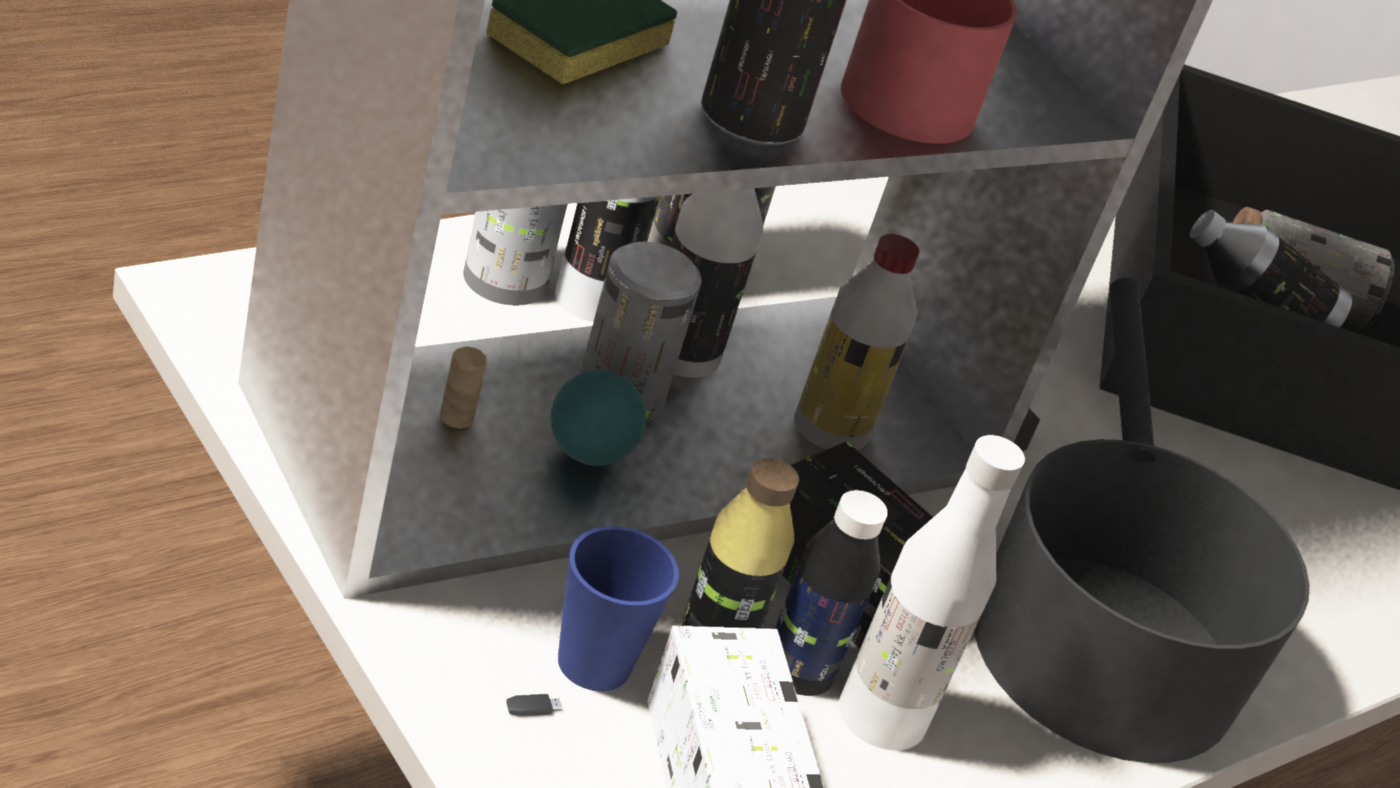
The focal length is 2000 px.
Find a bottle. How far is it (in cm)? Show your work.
Pixel: (831, 592)
Edge pixels: (794, 578), (864, 606)
Apparent size = √((864 - 794)² + (606 - 578)²) = 75 px
Physical size ≈ 4.8 cm
Distance = focal length × physical size / apparent size = 2000 × 4.8 / 75 = 128.0 cm
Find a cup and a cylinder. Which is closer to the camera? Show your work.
Cup: at (602, 621), depth ≈ 121.3 cm
Cylinder: at (463, 387), depth ≈ 137.8 cm
Depths: 121.3 < 137.8
Answer: cup
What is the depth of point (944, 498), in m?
1.499
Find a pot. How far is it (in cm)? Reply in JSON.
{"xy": [1148, 570], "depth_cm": 147.0}
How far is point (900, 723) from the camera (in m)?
1.269
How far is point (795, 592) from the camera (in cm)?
126.9
